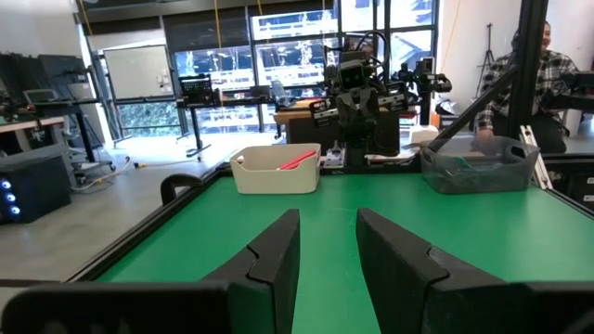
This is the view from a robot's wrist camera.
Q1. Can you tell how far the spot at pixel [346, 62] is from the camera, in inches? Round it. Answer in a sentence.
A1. Seen from the camera, the spot at pixel [346, 62] lies at a depth of 24in.

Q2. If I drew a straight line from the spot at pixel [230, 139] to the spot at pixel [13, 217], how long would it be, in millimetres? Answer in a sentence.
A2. A string stretched from the spot at pixel [230, 139] to the spot at pixel [13, 217] would measure 2604mm.

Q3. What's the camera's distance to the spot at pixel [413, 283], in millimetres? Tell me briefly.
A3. The spot at pixel [413, 283] is at a depth of 64mm.

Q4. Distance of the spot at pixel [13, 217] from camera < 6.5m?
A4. yes

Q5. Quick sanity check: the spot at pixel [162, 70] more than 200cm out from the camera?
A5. yes

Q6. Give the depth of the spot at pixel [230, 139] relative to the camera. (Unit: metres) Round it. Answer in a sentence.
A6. The spot at pixel [230, 139] appears at a camera distance of 4.59m.

